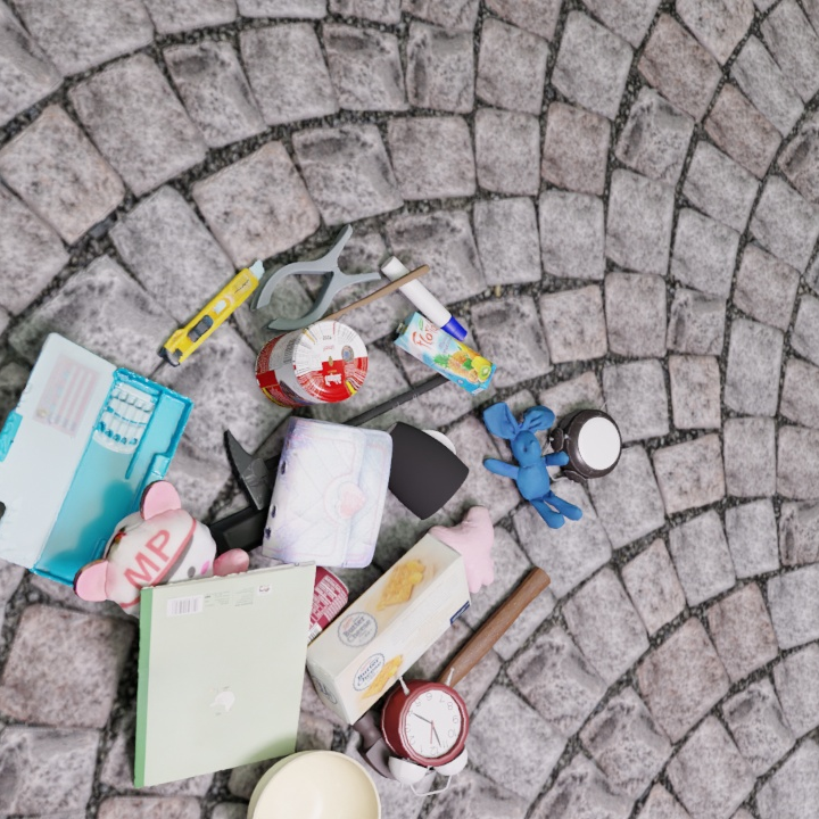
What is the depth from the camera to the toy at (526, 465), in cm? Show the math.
Opposite edges: (507, 404), (547, 525)
True size across the line of sight ≈ 16.0 cm
Size in the image = √((547 - 507)² + (525 - 404)²) = 127 px
Focal length ≈ 1040 px
Distance = focal length · true size / size in the image = 1040 · 16.0 / 127 = 131.0 cm
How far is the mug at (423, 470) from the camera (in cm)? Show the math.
Opposite edges: (423, 429), (423, 519)
True size across the line of sight ≈ 10.6 cm
Size in the image = 519 - 429 = 90 px
Distance = focal length · true size / size in the image = 1040 · 10.6 / 90 = 122.5 cm
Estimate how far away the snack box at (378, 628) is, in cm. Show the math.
Opposite edges: (461, 556), (320, 697)
True size across the line of sight ≈ 22.6 cm
Size in the image = √((461 - 320)² + (697 - 556)²) = 199 px
Distance = focal length · true size / size in the image = 1040 · 22.6 / 199 = 118.1 cm
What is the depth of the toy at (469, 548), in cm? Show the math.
Opposite edges: (434, 525), (478, 591)
True size across the line of sight ≈ 9.6 cm
Size in the image = √((478 - 434)² + (591 - 525)²) = 79 px
Distance = focal length · true size / size in the image = 1040 · 9.6 / 79 = 126.4 cm
